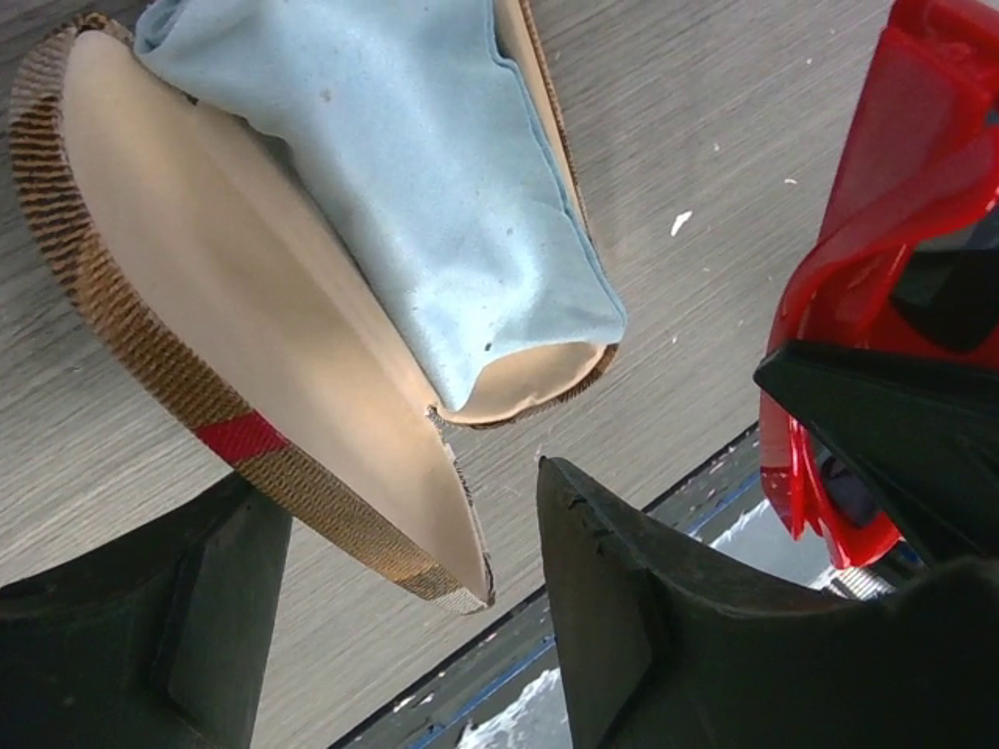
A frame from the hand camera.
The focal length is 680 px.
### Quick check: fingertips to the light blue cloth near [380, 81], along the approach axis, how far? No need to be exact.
2 inches along the approach axis.

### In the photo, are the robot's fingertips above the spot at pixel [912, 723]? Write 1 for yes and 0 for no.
1.

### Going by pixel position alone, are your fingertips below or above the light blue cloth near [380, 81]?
In the camera image, the fingertips are below the light blue cloth near [380, 81].

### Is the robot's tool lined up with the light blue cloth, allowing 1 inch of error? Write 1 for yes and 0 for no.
0

